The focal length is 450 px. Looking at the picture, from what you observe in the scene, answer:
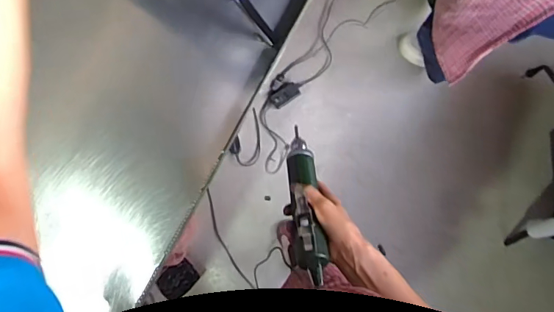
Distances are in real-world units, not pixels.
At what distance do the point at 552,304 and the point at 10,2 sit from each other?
178.1 cm

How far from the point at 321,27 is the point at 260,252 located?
2.607ft

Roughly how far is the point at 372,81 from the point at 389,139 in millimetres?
213

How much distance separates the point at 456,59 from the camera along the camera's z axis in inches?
39.62

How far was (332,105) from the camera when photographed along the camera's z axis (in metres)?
1.560

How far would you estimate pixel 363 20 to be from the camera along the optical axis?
1.514 m

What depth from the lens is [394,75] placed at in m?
1.556

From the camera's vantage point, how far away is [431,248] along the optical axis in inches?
64.45

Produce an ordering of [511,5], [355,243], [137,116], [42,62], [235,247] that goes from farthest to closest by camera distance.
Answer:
[235,247] → [137,116] → [42,62] → [511,5] → [355,243]

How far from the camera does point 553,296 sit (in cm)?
152.7

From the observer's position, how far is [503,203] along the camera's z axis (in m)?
1.679

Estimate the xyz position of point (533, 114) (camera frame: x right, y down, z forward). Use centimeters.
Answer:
(91.2, -14.7, 158.9)

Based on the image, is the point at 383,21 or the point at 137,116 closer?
the point at 137,116

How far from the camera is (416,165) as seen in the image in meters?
1.618

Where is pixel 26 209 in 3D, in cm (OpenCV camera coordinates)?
(-16.6, 3.5, 29.7)

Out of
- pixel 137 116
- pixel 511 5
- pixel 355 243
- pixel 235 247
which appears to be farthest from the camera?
pixel 235 247

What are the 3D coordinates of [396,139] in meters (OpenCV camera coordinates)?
(0.422, -0.058, 1.583)

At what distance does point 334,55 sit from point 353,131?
0.270 meters

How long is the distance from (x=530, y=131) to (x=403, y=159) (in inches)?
18.71

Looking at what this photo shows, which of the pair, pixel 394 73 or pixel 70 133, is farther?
pixel 394 73

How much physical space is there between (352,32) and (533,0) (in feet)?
2.780

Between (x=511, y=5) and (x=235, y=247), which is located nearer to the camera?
(x=511, y=5)

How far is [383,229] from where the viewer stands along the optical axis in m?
1.632
